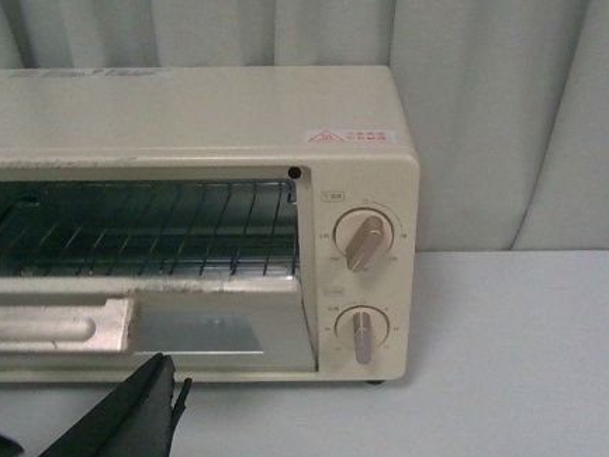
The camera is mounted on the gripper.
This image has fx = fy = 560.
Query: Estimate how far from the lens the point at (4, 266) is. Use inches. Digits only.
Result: 18.6
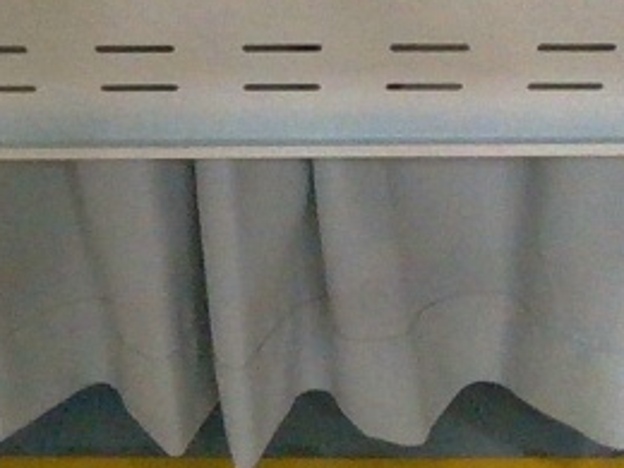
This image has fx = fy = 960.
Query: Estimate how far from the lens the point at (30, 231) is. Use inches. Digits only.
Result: 29.1
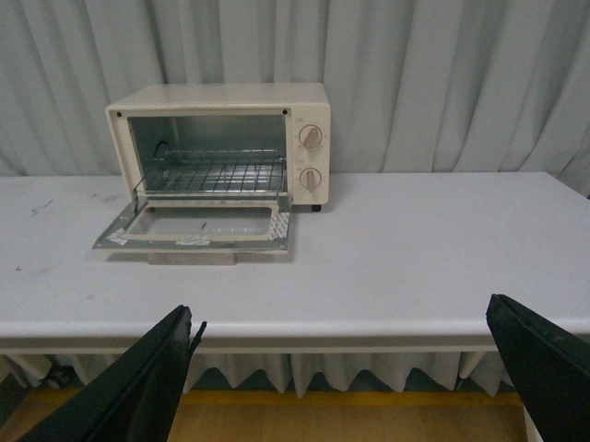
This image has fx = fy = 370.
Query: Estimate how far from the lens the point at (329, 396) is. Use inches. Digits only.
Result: 43.1
